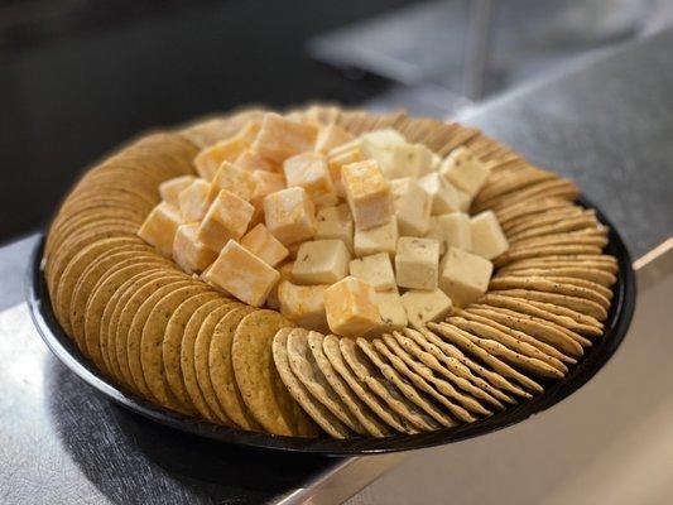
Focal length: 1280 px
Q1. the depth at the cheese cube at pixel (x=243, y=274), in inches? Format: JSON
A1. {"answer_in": 24.4}

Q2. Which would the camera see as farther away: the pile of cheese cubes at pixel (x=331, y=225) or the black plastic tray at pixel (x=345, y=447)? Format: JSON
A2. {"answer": "pile of cheese cubes"}

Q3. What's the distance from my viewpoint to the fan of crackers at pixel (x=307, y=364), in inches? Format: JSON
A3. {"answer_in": 23.0}

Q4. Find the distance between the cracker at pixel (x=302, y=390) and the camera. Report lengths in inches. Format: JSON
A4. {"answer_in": 22.5}

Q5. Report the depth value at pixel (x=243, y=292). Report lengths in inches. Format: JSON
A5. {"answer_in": 24.4}

